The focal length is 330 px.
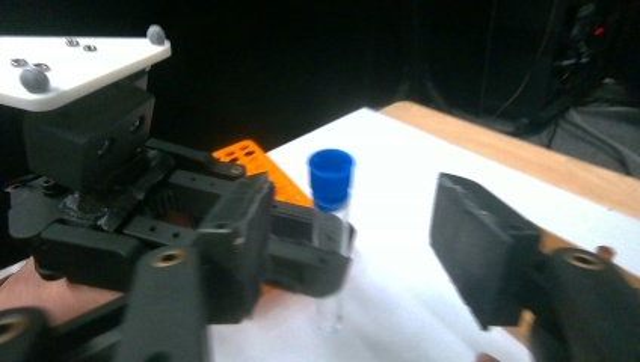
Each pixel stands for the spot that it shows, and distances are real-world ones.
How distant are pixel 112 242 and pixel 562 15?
1606mm

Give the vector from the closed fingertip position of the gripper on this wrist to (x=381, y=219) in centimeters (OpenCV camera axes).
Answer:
(6.3, 3.9, 27.1)

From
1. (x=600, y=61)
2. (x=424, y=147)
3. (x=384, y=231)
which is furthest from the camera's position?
(x=600, y=61)

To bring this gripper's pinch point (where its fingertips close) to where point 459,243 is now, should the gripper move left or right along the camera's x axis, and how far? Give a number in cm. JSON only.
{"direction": "right", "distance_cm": 2.6}

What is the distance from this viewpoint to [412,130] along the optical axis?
0.530 metres

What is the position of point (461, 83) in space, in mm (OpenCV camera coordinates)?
(650, -445, 1499)

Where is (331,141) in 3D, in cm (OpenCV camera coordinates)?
(2.0, -6.6, 54.8)

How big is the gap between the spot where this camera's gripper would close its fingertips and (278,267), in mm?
48

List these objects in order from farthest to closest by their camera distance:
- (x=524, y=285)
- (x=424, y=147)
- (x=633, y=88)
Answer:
1. (x=633, y=88)
2. (x=424, y=147)
3. (x=524, y=285)

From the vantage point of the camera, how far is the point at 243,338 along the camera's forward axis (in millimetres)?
293

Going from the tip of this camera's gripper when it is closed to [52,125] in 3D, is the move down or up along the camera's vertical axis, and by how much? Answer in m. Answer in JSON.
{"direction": "up", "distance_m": 0.027}

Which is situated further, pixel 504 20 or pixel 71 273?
pixel 504 20

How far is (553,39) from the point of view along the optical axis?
4.113 ft

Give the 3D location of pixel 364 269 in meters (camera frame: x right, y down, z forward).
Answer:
(0.046, 0.090, 0.331)

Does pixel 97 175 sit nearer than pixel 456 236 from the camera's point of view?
No

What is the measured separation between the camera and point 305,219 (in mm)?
161

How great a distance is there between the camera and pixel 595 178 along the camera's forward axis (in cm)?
40.4

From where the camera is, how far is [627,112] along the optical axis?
1.551 meters

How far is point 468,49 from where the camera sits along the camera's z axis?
1400 mm

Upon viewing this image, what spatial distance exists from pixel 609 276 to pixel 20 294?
0.193 meters

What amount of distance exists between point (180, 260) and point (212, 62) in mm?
942

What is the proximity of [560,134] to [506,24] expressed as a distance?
60.2cm

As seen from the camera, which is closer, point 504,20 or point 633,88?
point 504,20

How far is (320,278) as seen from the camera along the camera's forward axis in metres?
0.139

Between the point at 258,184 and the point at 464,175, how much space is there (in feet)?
1.256

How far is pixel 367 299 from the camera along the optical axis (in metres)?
0.304

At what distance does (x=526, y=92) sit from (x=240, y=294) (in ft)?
5.412
